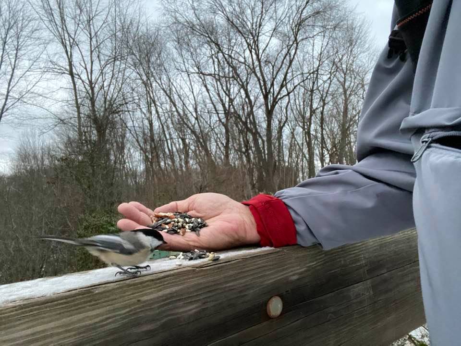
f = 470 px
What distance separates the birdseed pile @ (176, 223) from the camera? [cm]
Estimated at 58.8 centimeters.
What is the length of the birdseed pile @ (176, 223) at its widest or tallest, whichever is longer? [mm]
I'd say 75 millimeters.
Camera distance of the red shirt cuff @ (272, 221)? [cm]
The red shirt cuff @ (272, 221) sits about 51.8 centimeters away.
